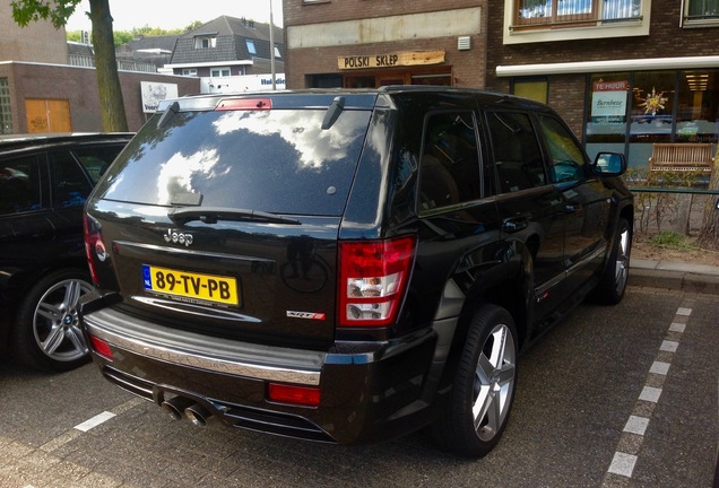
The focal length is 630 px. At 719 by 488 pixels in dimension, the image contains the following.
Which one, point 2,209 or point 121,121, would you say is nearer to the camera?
point 2,209

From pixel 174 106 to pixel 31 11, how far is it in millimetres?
8342

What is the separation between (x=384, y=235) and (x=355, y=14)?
17.4 meters

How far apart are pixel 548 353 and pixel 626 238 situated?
1891mm

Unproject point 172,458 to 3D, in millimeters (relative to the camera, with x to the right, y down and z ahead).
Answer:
(-972, 1113, 3275)

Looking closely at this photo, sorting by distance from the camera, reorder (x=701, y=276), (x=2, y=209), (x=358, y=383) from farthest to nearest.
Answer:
(x=701, y=276)
(x=2, y=209)
(x=358, y=383)

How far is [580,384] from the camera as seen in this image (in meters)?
4.07

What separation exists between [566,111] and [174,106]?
15.0 metres

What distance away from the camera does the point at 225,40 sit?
61375 millimetres

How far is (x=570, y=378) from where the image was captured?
13.6 ft

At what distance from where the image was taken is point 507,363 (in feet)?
11.1

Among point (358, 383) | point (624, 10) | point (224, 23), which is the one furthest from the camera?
point (224, 23)

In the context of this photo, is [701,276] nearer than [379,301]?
No

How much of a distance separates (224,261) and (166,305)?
0.45 metres

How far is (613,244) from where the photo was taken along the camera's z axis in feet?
17.8

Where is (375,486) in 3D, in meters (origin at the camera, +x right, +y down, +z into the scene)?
(0.08, 1.15, 2.99)

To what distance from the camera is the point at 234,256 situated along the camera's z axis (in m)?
2.68

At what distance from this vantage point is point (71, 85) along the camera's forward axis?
104 feet

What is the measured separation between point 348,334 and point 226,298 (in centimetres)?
59

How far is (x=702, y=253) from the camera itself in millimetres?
7168

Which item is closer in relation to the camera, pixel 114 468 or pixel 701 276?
pixel 114 468

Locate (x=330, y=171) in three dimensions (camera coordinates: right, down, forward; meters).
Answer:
(-0.12, -0.31, 2.64)

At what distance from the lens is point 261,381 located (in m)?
2.57
